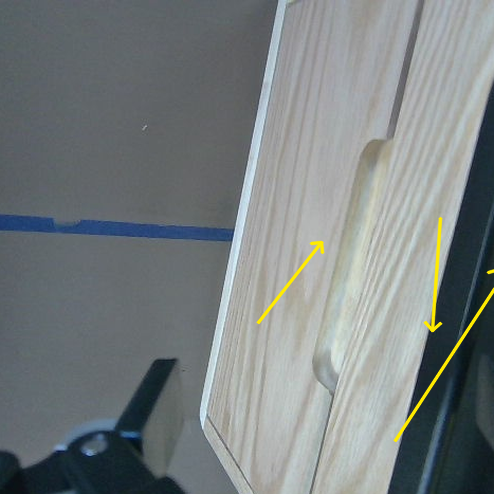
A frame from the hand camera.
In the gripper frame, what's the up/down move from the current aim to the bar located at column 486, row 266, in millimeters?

Up by 39 mm.

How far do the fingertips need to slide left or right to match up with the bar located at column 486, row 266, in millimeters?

Right by 41 mm.

